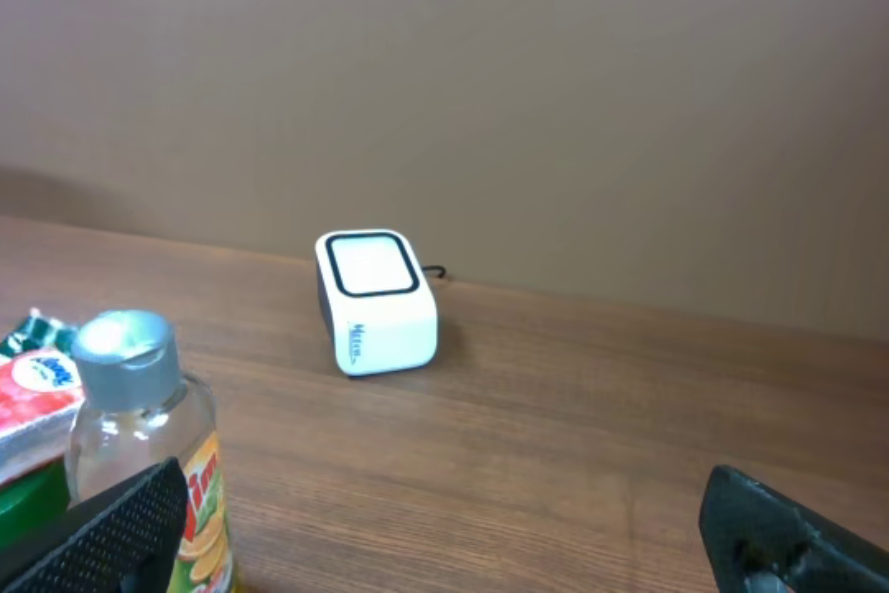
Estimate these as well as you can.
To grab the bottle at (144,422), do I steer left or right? Left.
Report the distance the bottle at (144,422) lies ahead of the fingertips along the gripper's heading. 77 mm.
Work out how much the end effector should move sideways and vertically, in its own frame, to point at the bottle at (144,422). 105 mm to the left, 46 mm down.
